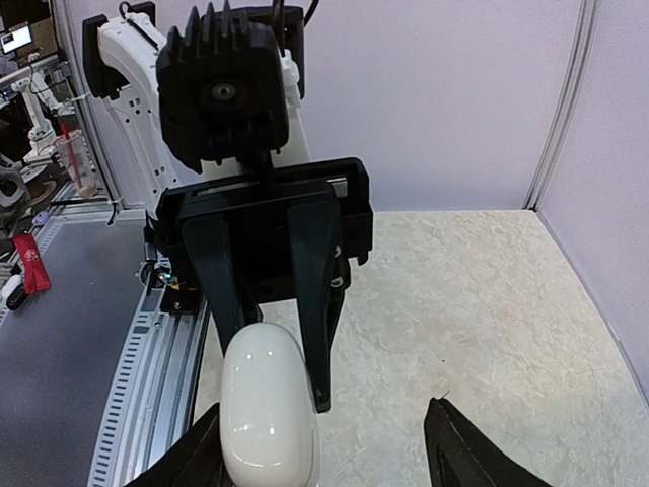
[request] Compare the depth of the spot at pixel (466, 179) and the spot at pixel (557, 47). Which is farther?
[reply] spot at pixel (466, 179)
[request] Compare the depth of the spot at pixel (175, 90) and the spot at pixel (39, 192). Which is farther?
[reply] spot at pixel (39, 192)
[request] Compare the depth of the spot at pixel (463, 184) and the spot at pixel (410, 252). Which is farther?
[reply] spot at pixel (463, 184)
